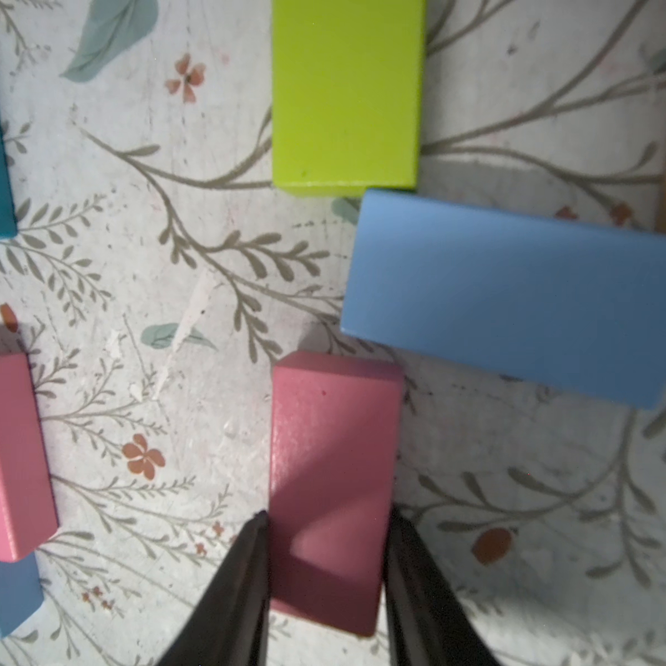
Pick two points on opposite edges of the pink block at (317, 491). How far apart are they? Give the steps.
True span ≈ 2.7 cm
Edges: (270, 486), (391, 499)
Apparent span = √((391 - 270)² + (499 - 486)²) = 122 px
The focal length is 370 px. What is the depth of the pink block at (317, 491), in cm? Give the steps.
Distance from the camera = focal length × true span / apparent span = 370 × 2.7 / 122 = 8.2 cm
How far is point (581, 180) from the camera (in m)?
0.077
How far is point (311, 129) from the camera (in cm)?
7.5
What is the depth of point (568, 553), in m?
0.088
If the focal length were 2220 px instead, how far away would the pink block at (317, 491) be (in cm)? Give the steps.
Distance from the camera = focal length × true span / apparent span = 2220 × 2.7 / 122 = 49.1 cm
